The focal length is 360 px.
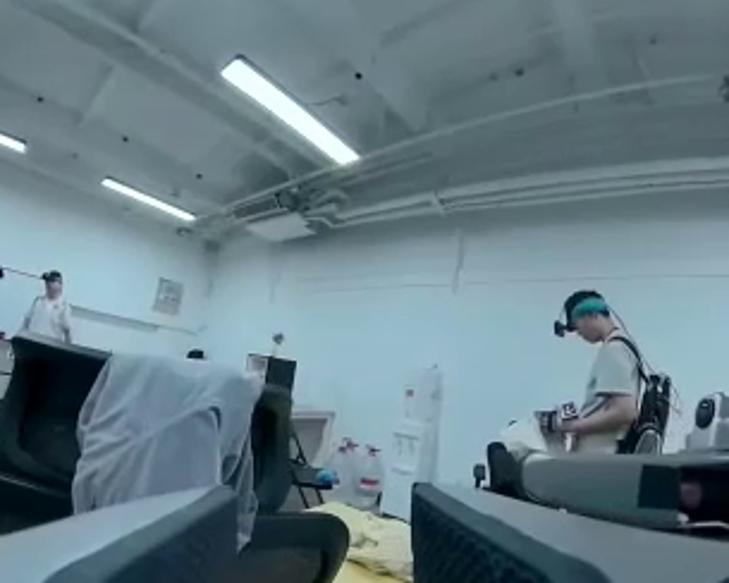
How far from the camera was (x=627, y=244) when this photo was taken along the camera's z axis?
8.781 ft

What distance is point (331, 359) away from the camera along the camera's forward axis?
3.849 m

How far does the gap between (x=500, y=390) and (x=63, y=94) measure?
5.165 m

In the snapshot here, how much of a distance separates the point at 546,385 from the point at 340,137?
252.5 cm

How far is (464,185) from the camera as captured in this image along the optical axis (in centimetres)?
304.8

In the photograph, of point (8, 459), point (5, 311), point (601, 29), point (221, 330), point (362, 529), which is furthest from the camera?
point (221, 330)

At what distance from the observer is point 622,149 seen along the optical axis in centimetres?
255.7

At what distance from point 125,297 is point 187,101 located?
2.904m

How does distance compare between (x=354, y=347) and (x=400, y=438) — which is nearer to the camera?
(x=400, y=438)

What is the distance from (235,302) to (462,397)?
132.34 inches

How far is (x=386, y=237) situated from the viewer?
3.889 m

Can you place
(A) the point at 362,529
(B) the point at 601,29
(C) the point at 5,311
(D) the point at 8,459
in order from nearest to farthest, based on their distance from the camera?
(D) the point at 8,459
(A) the point at 362,529
(B) the point at 601,29
(C) the point at 5,311

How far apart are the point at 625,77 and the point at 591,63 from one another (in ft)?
1.139

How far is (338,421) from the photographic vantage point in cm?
362.2

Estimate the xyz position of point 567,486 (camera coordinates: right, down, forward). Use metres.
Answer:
(0.098, 0.091, 0.149)

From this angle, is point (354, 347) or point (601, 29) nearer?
point (601, 29)

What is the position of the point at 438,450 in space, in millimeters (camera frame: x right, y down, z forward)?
(684, 1416, 3064)

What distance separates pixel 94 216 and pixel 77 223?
24.8cm

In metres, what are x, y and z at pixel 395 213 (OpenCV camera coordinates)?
(0.304, -0.748, 3.452)

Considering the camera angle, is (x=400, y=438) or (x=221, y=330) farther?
(x=221, y=330)

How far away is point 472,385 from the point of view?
3.069 meters

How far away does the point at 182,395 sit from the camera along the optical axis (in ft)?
0.732

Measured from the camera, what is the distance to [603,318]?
1.643 meters
